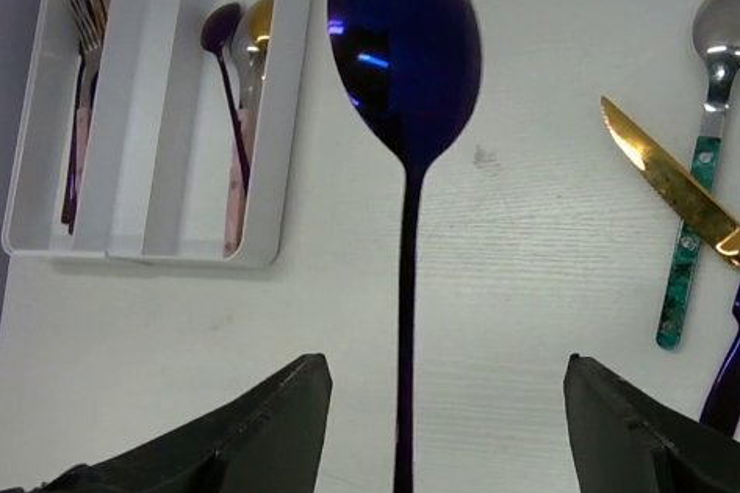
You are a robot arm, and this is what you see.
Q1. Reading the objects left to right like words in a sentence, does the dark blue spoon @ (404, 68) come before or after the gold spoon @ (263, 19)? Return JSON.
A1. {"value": "after"}

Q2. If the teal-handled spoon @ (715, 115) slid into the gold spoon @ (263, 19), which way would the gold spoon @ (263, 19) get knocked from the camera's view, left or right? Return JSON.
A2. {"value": "left"}

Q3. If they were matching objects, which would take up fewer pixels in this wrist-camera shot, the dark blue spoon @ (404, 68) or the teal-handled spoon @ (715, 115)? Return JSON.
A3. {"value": "the teal-handled spoon"}

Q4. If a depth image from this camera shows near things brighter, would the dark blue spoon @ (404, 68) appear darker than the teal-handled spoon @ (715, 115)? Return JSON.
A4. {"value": "no"}

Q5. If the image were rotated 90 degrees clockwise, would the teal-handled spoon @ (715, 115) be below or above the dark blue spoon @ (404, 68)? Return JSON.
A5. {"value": "below"}

